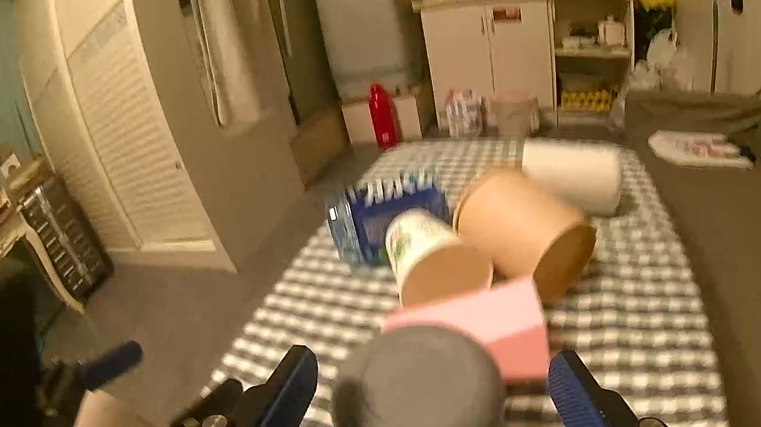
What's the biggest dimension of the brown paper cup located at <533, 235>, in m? 0.114 m
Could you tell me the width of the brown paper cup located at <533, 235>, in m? 0.069 m
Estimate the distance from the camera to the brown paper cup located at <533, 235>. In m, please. 0.240 m
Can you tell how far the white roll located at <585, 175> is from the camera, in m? 0.325 m
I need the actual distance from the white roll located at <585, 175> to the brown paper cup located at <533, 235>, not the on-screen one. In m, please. 0.133 m
